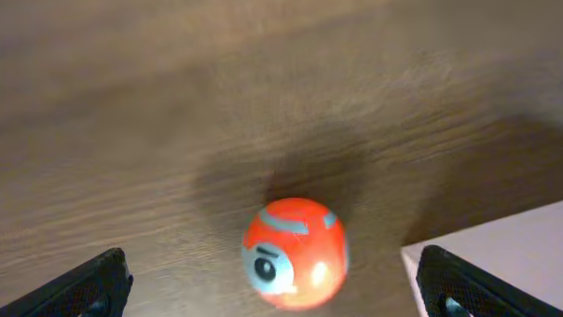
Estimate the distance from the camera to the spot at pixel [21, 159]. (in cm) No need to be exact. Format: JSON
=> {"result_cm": 21}
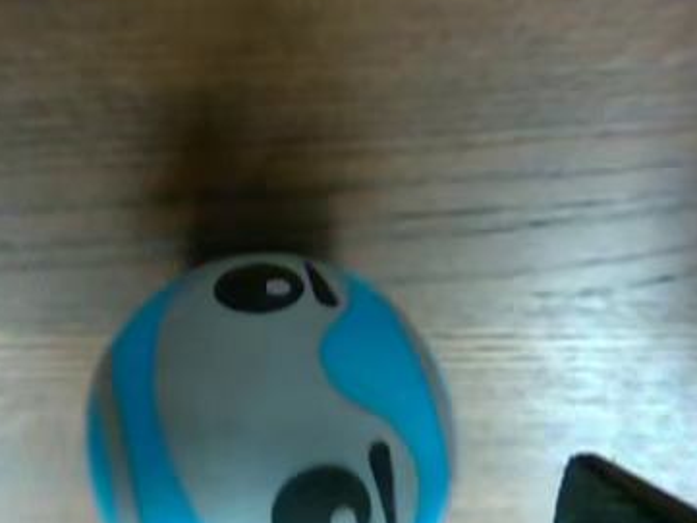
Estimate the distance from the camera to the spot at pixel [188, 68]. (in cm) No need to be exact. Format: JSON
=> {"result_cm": 11}
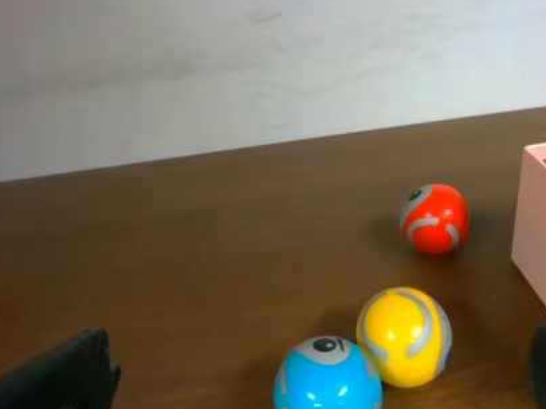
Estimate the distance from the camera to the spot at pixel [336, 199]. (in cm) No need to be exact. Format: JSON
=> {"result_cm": 47}
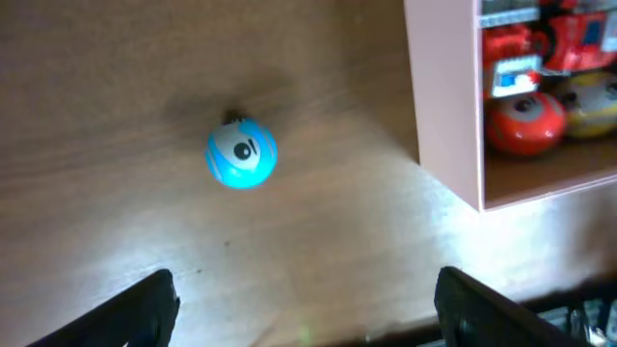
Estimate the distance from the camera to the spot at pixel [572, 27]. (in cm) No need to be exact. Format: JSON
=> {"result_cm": 24}
